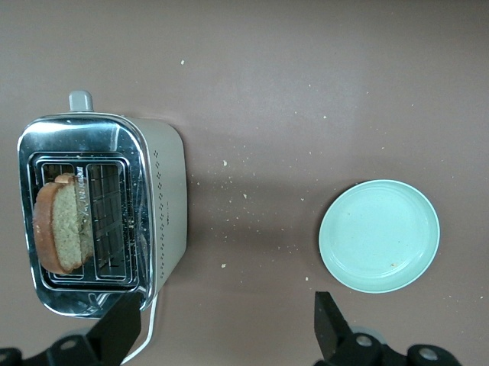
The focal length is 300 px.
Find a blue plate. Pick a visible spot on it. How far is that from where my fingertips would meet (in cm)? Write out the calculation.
Where the fingertips would meet: at (228, 298), depth ≈ 16.4 cm
Blue plate: at (379, 232), depth ≈ 50.6 cm
Ahead = object depth − fingertip depth = 50.6 − 16.4 = 34.2 cm
Right of the fingertips ≈ 23.7 cm
Down from the fingertips ≈ 1.8 cm
Total distance = √(ahead² + right² + down²) = √(34.2² + 23.7² + 1.8²) = 41.6 cm
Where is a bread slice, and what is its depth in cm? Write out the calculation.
Pixel: (62, 223)
Opposite edges: (56, 177), (67, 273)
Span in the image = √((67 − 56)² + (273 − 177)²) = 97 px
True span ≈ 10.5 cm
Depth = focal length × true span / span in the image = 300 × 10.5 / 97 = 32.5 cm
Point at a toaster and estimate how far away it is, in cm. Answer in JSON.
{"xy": [126, 160], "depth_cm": 32.4}
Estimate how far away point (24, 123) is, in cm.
50.7
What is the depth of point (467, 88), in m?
0.465
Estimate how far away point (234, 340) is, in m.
0.560
